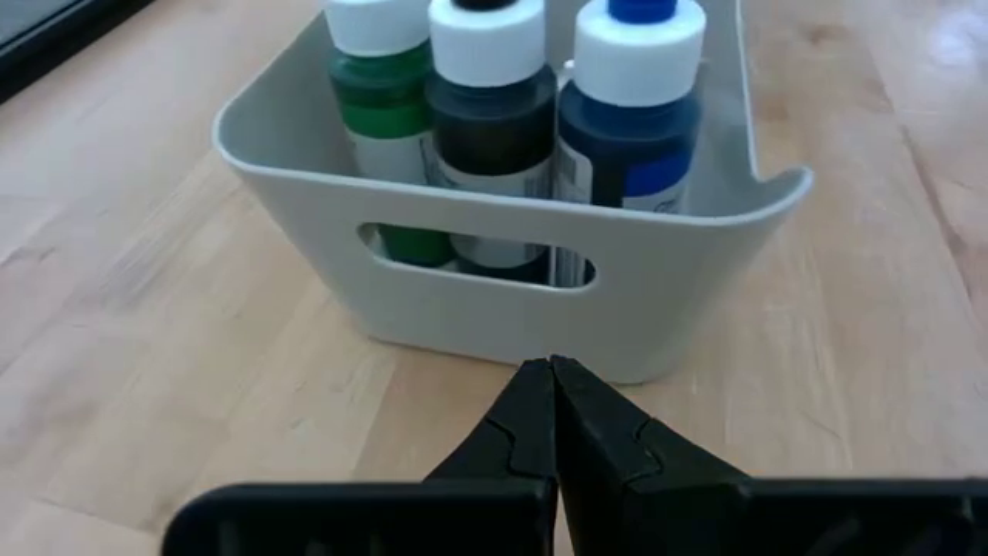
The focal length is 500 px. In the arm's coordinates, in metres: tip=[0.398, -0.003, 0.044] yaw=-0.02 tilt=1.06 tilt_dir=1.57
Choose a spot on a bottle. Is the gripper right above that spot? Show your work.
Bottle: pixel (499, 36)
Spot straight below the gripper: (537, 464)
Offset right in the picture: about -0.008 m
Offset up in the picture: about 0.060 m
Picture right, in the arm's axes = (cos(yaw), sin(yaw)) = (cos(-0.02), sin(-0.02)) = (1.000, -0.020)
Picture up, in the arm's axes = (-sin(yaw), cos(yaw)) = (0.020, 1.000)
Move = offset right * picture right + offset up * picture up = -0.008 * (1.000, -0.020) + 0.060 * (0.020, 1.000) = (-0.007, 0.060) m
Goal = tip + move = (0.398, -0.003) + (-0.007, 0.060) = (0.391, 0.057) m
Distance to move = sqrt((-0.007)^2 + 0.060^2) = 0.060 m
Lined up (within 0.02 m)? 0.060 >= 0.02, so no
